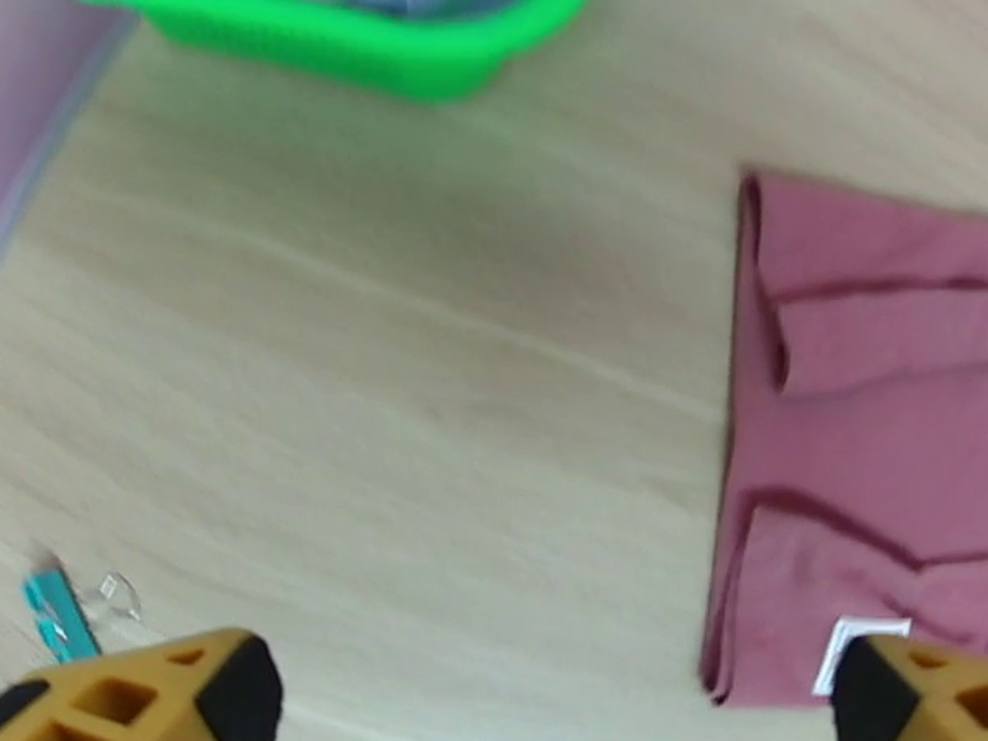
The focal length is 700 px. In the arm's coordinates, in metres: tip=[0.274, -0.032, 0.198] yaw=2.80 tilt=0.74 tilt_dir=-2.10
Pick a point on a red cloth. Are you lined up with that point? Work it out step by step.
Red cloth: pixel (962, 460)
Spot straight below the gripper: (475, 571)
Gap right in the picture ~ 0.256 m
Gap up in the picture ~ 0.042 m
Picture right, in the arm's axes = (cos(yaw), sin(yaw)) = (cos(2.80), sin(2.80)) = (-0.942, 0.335)
Picture up, in the arm's axes = (-sin(yaw), cos(yaw)) = (-0.335, -0.942)
Move = gap right * picture right + gap up * picture up = 0.256 * (-0.942, 0.335) + 0.042 * (-0.335, -0.942) = (-0.255, 0.046) m
Target = tip + move = (0.274, -0.032) + (-0.255, 0.046) = (0.019, 0.014) m
Length of the move = sqrt((-0.255)**2 + 0.046**2) = 0.259 m
Lined up (within 0.02 m)? 0.259 >= 0.02, so no
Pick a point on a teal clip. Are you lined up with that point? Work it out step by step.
Teal clip: pixel (61, 623)
Spot straight below the gripper: (475, 571)
Gap right in the picture ~ -0.186 m
Gap up in the picture ~ -0.042 m
Picture right, in the arm's axes = (cos(yaw), sin(yaw)) = (cos(2.80), sin(2.80)) = (-0.942, 0.335)
Picture up, in the arm's axes = (-sin(yaw), cos(yaw)) = (-0.335, -0.942)
Move = gap right * picture right + gap up * picture up = -0.186 * (-0.942, 0.335) + (-0.042) * (-0.335, -0.942) = (0.189, -0.023) m
Target = tip + move = (0.274, -0.032) + (0.189, -0.023) = (0.463, -0.055) m
Length of the move = sqrt(0.189**2 + (-0.023)**2) = 0.190 m
Lined up (within 0.02 m)? 0.190 >= 0.02, so no
